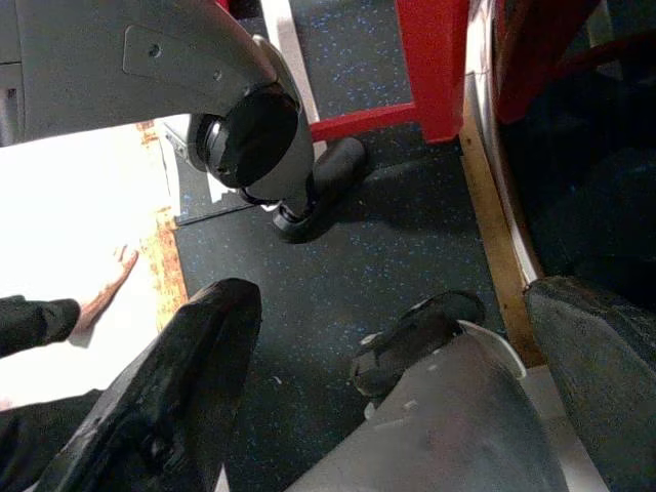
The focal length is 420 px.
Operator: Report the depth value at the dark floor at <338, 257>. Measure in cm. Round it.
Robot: 67
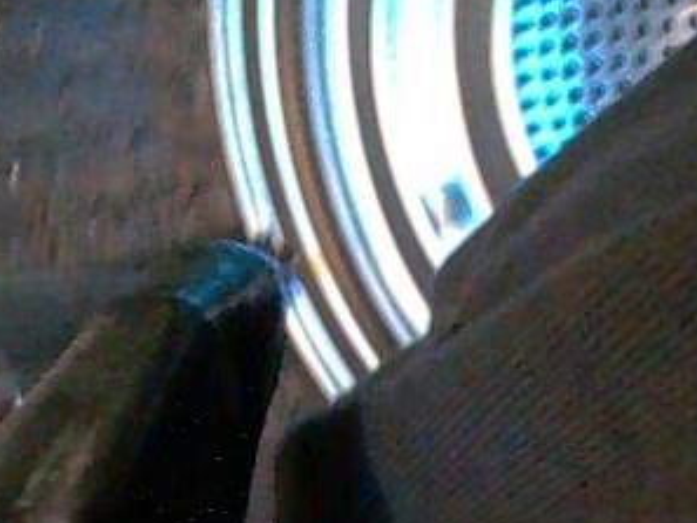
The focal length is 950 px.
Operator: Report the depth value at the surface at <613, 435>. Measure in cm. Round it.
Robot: 7
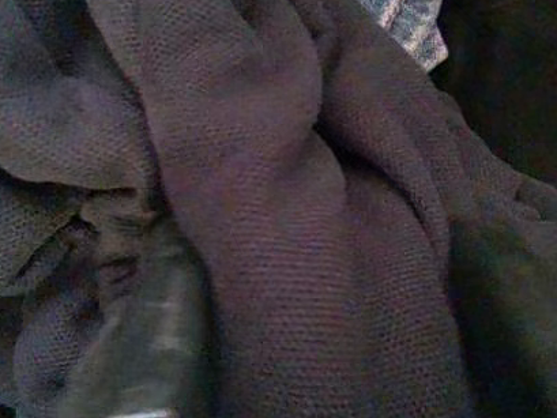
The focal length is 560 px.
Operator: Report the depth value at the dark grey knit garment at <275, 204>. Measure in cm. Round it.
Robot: 7
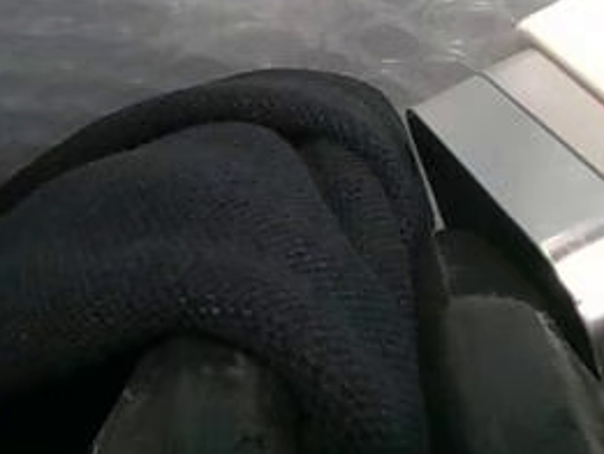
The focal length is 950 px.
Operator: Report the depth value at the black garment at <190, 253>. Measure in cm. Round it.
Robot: 8
